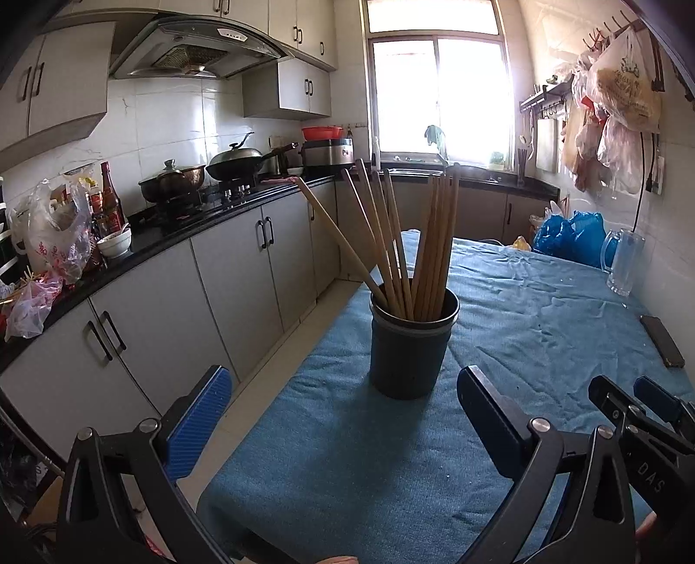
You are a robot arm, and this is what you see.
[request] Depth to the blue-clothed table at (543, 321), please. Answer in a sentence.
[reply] It's 34.2 centimetres away.
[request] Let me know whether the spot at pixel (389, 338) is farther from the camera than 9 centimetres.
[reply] Yes.
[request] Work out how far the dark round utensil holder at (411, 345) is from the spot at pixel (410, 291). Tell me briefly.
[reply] Looks like 6.5 centimetres.
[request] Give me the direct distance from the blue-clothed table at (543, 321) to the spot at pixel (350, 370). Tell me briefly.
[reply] Approximately 32.0 centimetres.
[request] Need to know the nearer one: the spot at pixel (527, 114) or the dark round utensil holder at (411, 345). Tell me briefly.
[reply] The dark round utensil holder at (411, 345), I think.
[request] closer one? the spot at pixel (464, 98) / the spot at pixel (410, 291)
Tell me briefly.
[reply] Looks like the spot at pixel (410, 291).
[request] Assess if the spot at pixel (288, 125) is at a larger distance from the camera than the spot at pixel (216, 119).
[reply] Yes.
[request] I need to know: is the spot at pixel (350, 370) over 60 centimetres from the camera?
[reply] No.
